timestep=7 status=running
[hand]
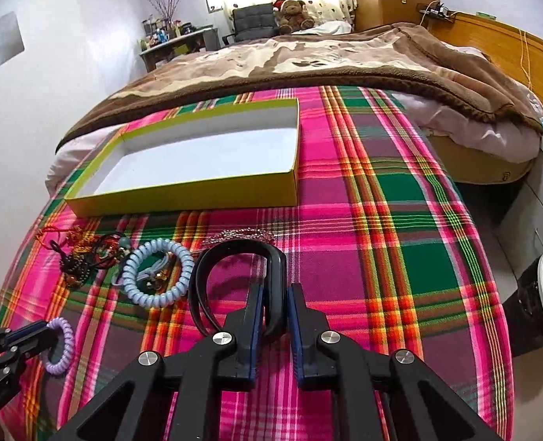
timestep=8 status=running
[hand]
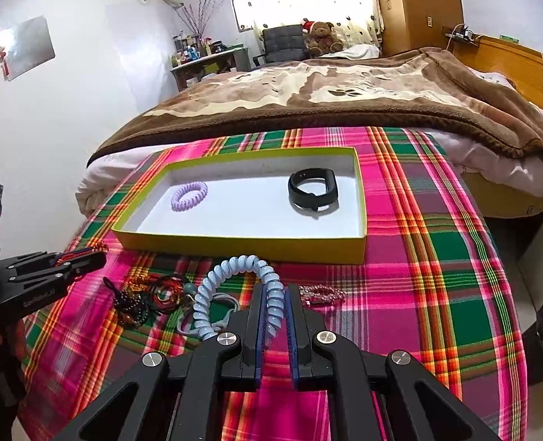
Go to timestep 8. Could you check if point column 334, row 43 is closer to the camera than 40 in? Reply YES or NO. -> NO
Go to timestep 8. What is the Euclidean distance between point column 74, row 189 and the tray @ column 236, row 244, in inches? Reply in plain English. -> Estimated: 61.0 in.
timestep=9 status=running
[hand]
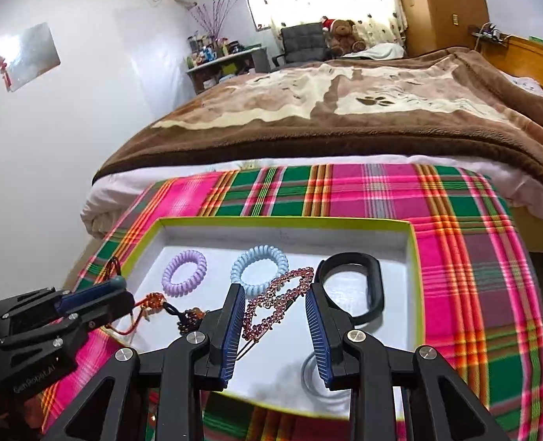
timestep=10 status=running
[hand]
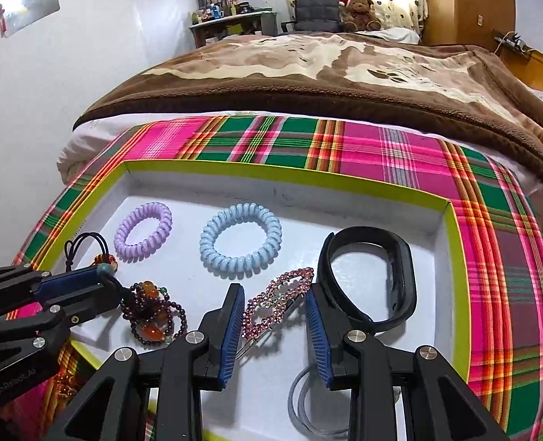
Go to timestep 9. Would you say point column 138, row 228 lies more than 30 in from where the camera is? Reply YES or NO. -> NO
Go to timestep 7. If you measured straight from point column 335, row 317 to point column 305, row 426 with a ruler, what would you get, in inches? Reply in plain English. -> Estimated: 2.5 in.
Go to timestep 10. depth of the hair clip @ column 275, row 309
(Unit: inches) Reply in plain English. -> It's 4.7 in away.
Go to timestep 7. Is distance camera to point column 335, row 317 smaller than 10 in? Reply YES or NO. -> YES
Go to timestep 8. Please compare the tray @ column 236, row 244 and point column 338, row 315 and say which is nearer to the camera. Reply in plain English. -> Point column 338, row 315 is the nearer one.
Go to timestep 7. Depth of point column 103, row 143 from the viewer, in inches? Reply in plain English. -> Around 15.6 in.
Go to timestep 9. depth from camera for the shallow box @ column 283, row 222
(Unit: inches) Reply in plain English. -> The depth is 8.7 in.
